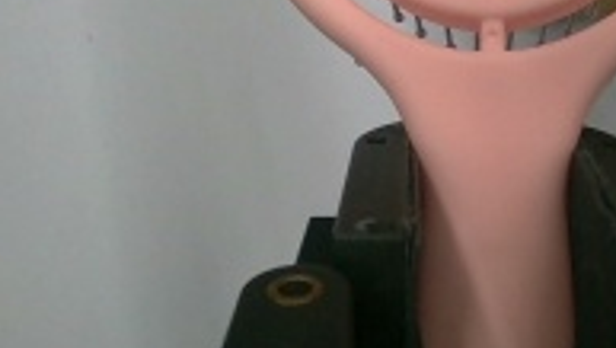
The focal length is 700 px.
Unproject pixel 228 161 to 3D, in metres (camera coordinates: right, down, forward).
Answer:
(-0.025, -0.005, 0.237)

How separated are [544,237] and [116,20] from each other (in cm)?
19.9

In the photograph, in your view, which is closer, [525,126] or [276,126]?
[525,126]

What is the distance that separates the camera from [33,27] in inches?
9.81

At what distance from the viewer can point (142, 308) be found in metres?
0.229

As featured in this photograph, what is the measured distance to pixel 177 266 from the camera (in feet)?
0.759

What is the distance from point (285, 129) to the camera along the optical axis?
0.780 ft

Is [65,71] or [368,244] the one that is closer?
[368,244]

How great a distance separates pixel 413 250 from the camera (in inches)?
2.97

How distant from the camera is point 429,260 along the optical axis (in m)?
0.087

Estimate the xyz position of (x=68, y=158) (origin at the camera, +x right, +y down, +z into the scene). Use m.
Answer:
(-0.076, -0.006, 0.240)

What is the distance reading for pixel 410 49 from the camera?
3.46 inches

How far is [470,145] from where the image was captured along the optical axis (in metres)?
0.086

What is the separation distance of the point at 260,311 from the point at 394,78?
37 mm

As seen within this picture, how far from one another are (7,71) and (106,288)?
80 millimetres

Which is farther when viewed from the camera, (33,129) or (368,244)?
(33,129)

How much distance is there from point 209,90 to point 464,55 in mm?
164

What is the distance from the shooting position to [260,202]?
23.3 centimetres

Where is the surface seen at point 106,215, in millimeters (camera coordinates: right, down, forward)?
(-63, 13, 235)

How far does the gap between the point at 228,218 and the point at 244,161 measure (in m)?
0.019

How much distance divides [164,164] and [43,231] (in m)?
0.042
